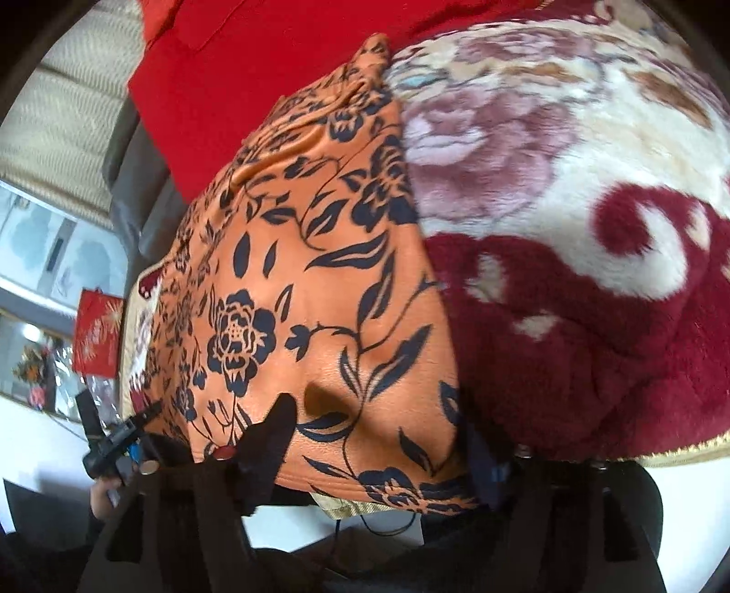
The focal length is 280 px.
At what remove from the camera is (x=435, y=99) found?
165 mm

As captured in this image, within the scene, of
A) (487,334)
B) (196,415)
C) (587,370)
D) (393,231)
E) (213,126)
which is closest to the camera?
(587,370)

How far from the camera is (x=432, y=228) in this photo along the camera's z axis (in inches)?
5.15

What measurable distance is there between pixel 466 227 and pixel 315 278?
0.285 ft

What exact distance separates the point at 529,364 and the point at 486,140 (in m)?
0.12

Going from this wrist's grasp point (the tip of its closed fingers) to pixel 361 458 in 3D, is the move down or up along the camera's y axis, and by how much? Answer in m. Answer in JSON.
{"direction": "down", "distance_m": 0.031}

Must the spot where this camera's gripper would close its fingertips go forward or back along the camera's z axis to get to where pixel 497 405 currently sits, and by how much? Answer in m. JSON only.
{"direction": "back", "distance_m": 0.032}

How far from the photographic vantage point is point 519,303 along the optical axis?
0.10 metres

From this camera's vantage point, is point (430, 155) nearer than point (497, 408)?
No

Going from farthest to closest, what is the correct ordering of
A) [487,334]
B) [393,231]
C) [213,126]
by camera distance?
[213,126], [393,231], [487,334]

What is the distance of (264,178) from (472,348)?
0.743 ft

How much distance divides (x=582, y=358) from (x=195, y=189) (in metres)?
0.74

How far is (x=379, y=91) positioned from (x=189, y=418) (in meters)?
0.36

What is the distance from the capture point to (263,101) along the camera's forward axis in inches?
14.68

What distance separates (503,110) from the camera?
125 millimetres

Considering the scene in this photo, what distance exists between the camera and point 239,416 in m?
0.18

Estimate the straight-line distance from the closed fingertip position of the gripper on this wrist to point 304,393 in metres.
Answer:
0.04

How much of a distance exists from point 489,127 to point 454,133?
0.078 feet

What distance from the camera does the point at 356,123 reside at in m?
0.19

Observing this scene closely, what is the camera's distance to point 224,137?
432 millimetres

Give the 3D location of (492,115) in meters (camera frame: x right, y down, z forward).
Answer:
(0.078, -0.126, 0.129)

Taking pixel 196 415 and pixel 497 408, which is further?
pixel 196 415

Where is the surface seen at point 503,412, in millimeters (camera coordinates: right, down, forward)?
(53, 37, 95)

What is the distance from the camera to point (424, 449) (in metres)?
0.10

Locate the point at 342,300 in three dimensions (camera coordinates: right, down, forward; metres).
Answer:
(-0.013, -0.008, 0.144)

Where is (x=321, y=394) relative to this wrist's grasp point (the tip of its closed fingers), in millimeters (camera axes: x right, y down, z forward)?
(-25, 3, 9)

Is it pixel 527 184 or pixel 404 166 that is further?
pixel 404 166
